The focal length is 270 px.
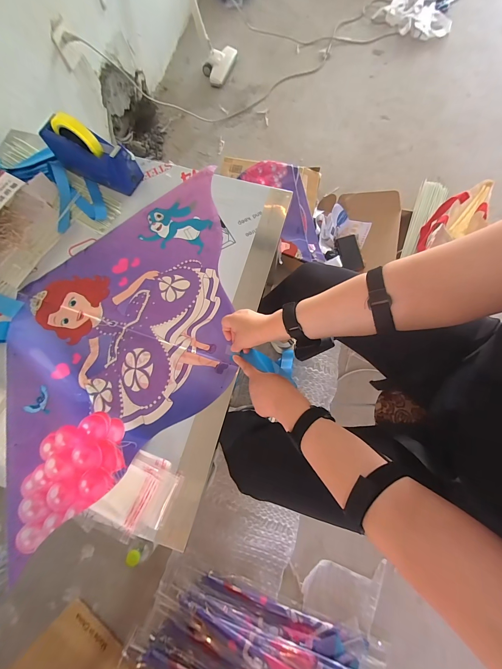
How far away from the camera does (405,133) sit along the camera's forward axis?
1212mm

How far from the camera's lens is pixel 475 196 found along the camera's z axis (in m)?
0.829

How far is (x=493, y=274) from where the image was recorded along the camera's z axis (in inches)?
9.83

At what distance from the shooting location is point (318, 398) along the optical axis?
37.11 inches

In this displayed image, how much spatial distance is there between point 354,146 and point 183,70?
35.63 inches

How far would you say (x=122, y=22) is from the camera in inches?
39.26

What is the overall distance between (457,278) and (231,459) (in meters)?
0.446

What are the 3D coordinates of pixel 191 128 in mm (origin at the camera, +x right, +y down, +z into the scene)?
(-276, -961, 1259)

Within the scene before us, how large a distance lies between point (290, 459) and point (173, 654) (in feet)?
2.478

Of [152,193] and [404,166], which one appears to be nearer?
[152,193]

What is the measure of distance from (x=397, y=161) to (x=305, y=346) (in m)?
1.212

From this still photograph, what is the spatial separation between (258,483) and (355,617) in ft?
2.295

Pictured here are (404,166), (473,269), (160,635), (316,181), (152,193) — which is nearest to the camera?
(473,269)

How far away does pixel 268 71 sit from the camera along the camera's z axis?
131.3 cm

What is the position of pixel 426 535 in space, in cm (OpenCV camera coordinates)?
(15.9, 18.2, 24.4)

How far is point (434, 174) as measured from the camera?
1219mm

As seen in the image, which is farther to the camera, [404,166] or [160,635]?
[404,166]

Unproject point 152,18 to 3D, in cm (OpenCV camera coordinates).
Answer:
(-43.0, -137.5, 117.7)

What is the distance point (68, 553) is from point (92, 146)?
1139mm

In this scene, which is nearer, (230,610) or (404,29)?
(230,610)

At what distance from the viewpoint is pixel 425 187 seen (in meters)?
1.046

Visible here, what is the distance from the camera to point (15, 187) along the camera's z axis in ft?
1.927

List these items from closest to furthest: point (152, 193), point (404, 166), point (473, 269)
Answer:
point (473, 269) < point (152, 193) < point (404, 166)
